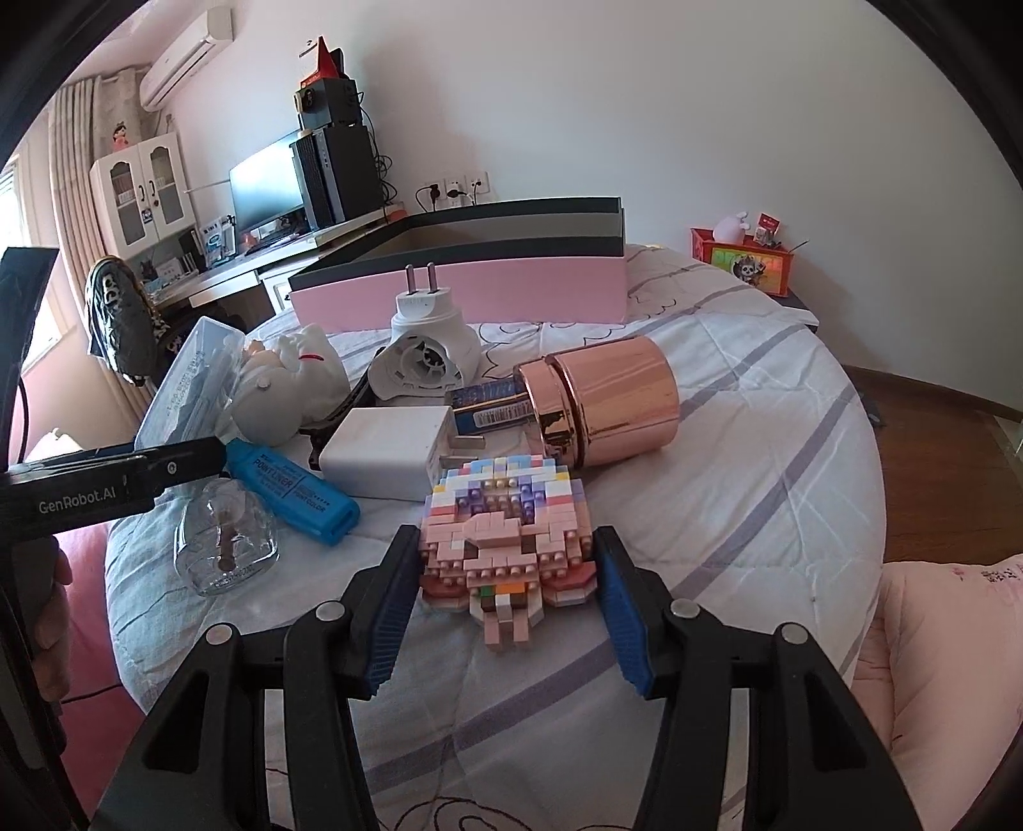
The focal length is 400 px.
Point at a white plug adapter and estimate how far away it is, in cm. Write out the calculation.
Pixel: (431, 356)
Endpoints: (391, 325), (479, 357)
Apparent size = sqrt((479 - 391)^2 + (357 - 325)^2) = 94 px
Real size: about 5.0 cm
Distance from the camera = focal length * real size / apparent size = 400 * 5.0 / 94 = 21.3 cm
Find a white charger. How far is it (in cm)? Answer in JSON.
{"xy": [385, 451], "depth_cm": 14.7}
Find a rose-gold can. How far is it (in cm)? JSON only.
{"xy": [605, 402], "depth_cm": 12.8}
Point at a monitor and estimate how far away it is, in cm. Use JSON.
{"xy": [264, 183], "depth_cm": 121.9}
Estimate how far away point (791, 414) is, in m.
0.152
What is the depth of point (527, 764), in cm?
7.2
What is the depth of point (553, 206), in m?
0.405
